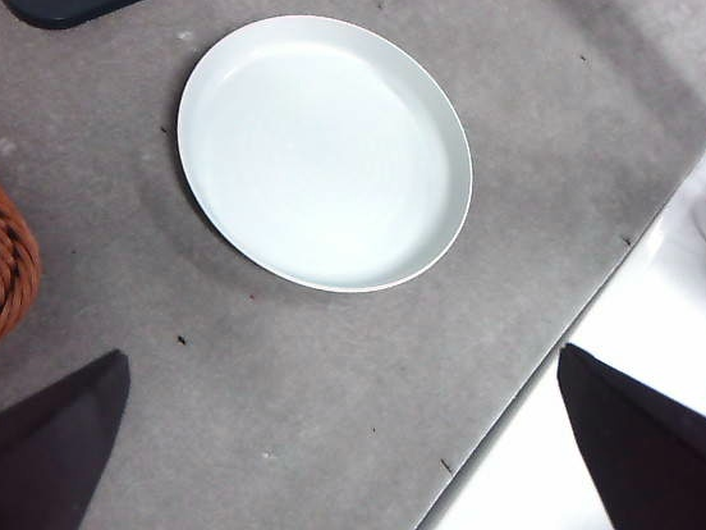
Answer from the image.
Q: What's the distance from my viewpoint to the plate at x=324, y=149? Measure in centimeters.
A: It's about 37 cm away.
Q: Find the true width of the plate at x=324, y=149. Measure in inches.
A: The plate at x=324, y=149: about 7 in.
